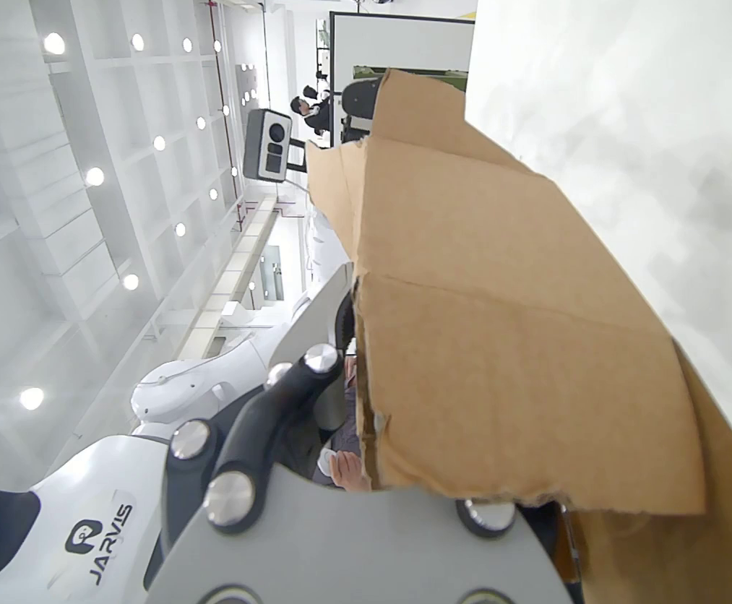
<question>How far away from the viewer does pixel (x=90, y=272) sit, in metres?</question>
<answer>4.526</answer>
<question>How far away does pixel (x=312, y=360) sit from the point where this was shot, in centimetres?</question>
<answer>8.6</answer>
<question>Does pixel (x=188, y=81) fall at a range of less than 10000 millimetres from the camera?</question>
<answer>yes</answer>
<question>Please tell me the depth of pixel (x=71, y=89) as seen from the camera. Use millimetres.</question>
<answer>4057</answer>
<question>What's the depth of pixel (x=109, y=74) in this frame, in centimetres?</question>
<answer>433.1</answer>
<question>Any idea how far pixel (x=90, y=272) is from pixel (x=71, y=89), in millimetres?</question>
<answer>2424</answer>
